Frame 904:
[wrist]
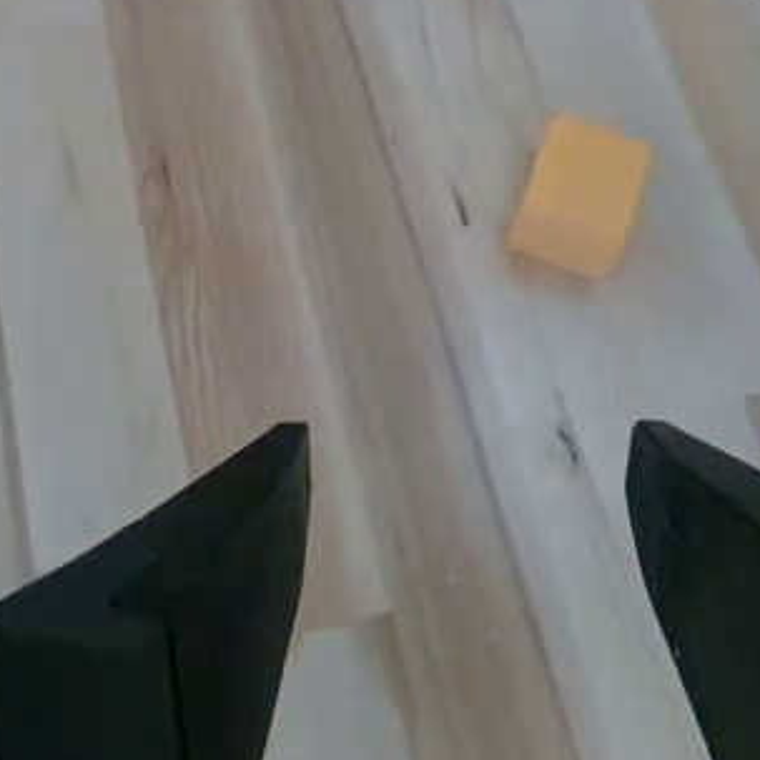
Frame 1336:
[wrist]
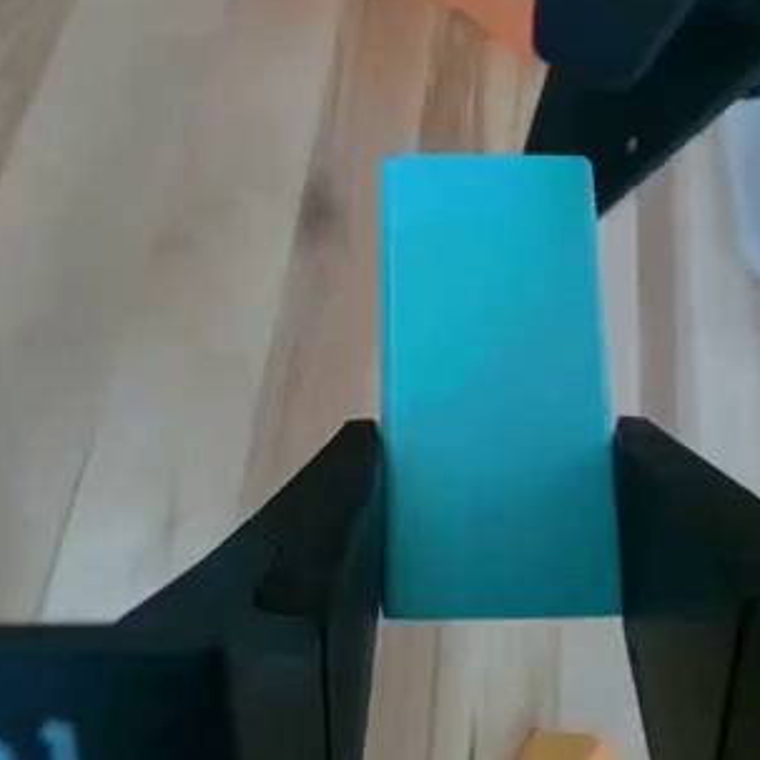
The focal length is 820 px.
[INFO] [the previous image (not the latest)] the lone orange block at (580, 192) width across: 30 mm
